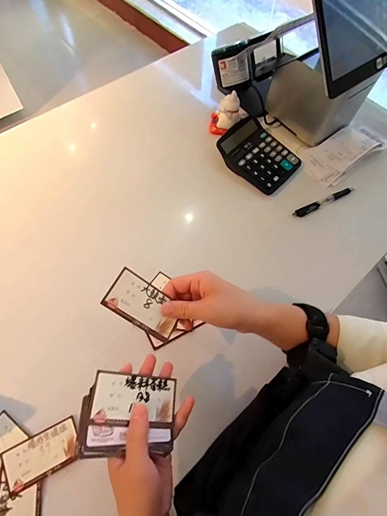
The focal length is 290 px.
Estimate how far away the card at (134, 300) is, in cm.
33.2
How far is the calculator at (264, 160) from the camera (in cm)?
56.5
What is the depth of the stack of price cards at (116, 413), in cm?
29.2
